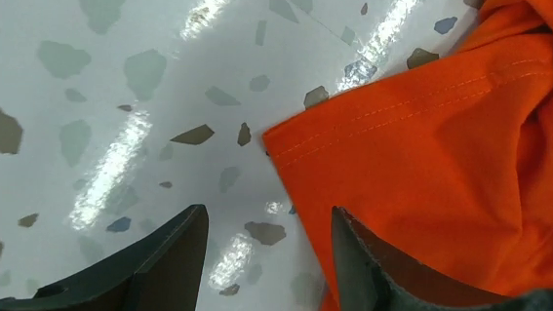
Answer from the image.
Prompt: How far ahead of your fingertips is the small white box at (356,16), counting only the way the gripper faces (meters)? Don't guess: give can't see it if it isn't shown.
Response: can't see it

